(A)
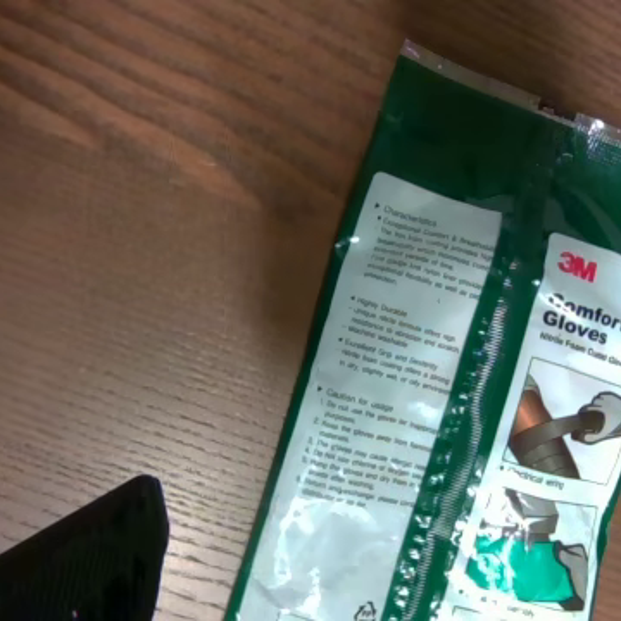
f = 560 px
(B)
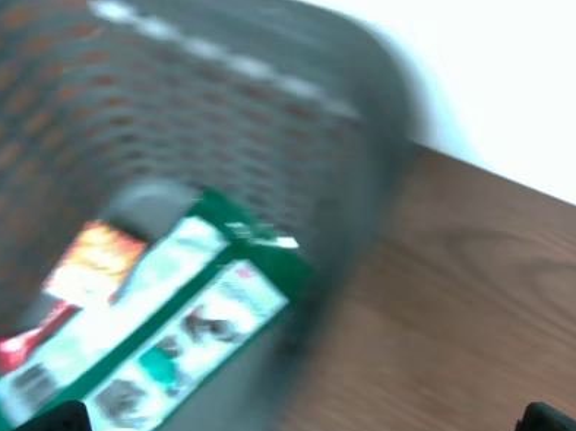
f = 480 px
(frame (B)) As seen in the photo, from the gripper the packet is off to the left.
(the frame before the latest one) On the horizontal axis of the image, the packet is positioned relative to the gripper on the right.
